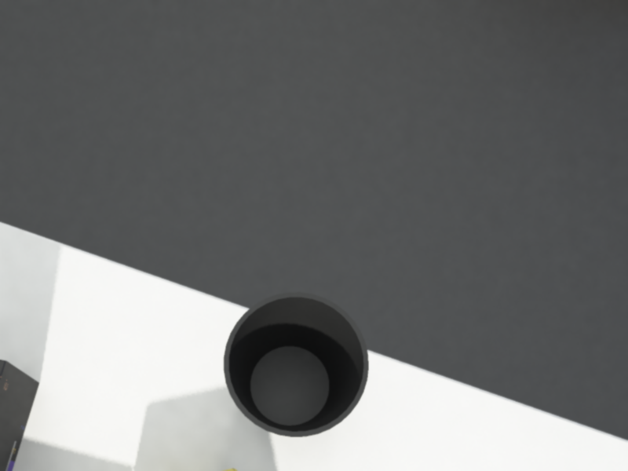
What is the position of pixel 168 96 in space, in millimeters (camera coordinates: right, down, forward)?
(-261, -249, 1362)

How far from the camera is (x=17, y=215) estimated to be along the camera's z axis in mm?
1260

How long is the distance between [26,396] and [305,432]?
0.597ft

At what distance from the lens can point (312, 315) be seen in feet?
1.515

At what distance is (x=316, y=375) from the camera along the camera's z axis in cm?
50.4

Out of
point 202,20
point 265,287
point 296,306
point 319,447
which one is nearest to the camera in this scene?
point 296,306

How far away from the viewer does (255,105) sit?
1.370 metres

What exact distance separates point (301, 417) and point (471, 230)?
878mm

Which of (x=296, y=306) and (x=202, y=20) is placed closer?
(x=296, y=306)

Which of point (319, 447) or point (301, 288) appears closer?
point (319, 447)

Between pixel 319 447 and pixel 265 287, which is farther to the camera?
pixel 265 287

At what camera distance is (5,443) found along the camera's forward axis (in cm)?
45.0

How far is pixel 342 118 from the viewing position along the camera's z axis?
4.508ft

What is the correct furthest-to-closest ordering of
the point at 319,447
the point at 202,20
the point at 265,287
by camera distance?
the point at 202,20 > the point at 265,287 > the point at 319,447

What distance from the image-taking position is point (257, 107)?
136.8cm

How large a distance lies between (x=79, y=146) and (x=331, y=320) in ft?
3.202

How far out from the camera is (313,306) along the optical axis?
45.1 cm

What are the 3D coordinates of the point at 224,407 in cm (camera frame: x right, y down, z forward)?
(-5.9, 11.3, 49.6)

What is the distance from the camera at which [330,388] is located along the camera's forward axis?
1.636 ft

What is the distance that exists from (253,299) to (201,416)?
749 millimetres

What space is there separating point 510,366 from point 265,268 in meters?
0.431

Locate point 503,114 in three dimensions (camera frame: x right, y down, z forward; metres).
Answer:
(0.351, -0.224, 1.405)

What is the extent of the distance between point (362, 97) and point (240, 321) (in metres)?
1.013
